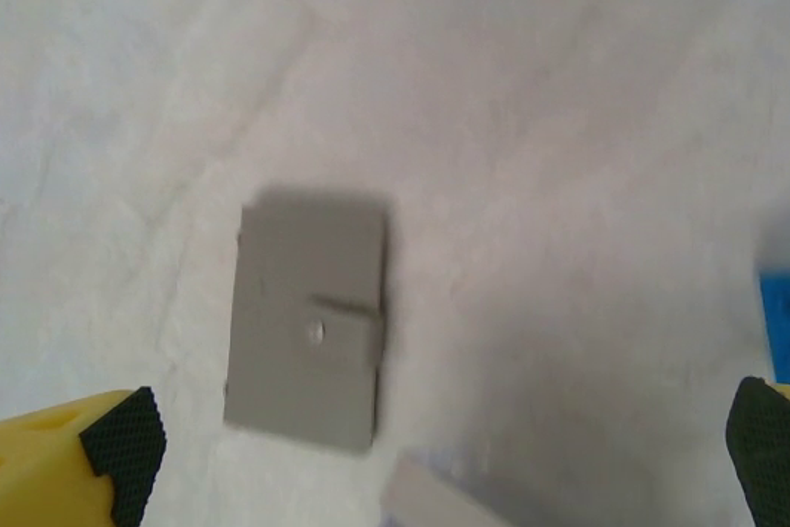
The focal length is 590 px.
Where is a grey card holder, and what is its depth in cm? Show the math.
Location: (306, 330)
Endpoints: (296, 438), (321, 193)
Size in the image = √((321 - 296)² + (438 - 193)²) = 246 px
True size ≈ 11.6 cm
Distance from the camera = focal length × true size / size in the image = 590 × 11.6 / 246 = 27.8 cm
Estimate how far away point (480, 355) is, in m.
0.24
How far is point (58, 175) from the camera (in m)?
0.37
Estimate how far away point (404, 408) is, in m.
0.25
